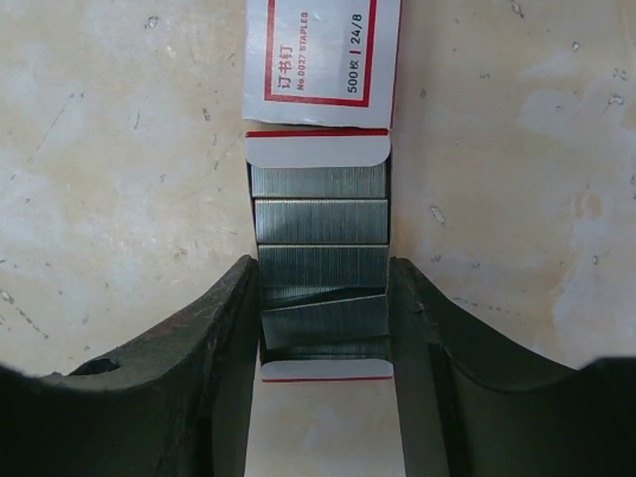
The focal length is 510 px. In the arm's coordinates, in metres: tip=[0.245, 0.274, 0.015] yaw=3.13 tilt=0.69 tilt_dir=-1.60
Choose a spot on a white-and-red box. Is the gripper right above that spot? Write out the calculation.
White-and-red box: pixel (320, 14)
Spot straight below the gripper: (330, 267)
Error right in the picture ≈ -0.003 m
Error up in the picture ≈ 0.068 m
Picture right, in the arm's axes = (cos(yaw), sin(yaw)) = (cos(3.13), sin(3.13)) = (-1.000, 0.012)
Picture up, in the arm's axes = (-sin(yaw), cos(yaw)) = (-0.012, -1.000)
Move = error right · picture right + error up · picture up = -0.003 · (-1.000, 0.012) + 0.068 · (-0.012, -1.000) = (0.002, -0.068) m
Target = tip + move = (0.245, 0.274) + (0.002, -0.068) = (0.247, 0.206) m
Length of the move = √(0.002² + (-0.068)²) = 0.068 m
Lined up (within 0.02 m)? 0.068 ≥ 0.02, so no
